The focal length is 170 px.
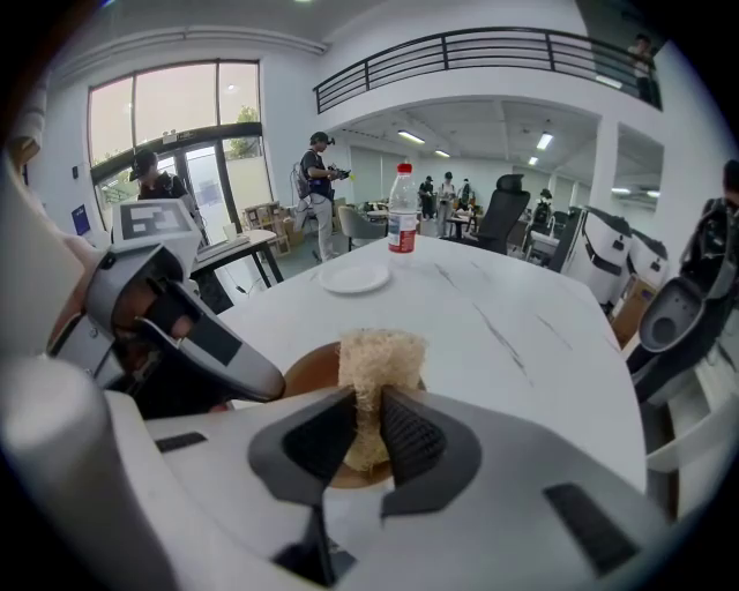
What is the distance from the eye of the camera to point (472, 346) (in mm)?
207

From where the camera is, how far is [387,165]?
4550mm

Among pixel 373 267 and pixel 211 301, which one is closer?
pixel 373 267

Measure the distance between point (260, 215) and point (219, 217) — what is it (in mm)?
1301

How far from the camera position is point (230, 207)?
2.564 meters

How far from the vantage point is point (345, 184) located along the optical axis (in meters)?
4.003

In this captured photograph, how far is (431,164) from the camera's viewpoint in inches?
184.27

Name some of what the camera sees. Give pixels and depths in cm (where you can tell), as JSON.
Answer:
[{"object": "scrubber", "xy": [374, 351], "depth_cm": 10.7}, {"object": "bowl", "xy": [305, 369]}]

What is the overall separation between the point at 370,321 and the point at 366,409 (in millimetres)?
160

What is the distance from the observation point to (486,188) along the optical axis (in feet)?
13.712

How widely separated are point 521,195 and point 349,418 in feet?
5.688

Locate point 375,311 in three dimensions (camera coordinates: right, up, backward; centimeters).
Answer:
(0.6, -1.8, -27.5)

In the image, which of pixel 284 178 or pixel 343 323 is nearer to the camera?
pixel 343 323

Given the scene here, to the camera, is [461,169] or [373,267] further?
[461,169]

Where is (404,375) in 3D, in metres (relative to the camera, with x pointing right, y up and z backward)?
(0.021, -0.049, -0.106)

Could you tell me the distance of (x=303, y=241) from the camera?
3.311 meters

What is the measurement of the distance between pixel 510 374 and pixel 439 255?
36.5 cm

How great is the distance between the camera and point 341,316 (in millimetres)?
266
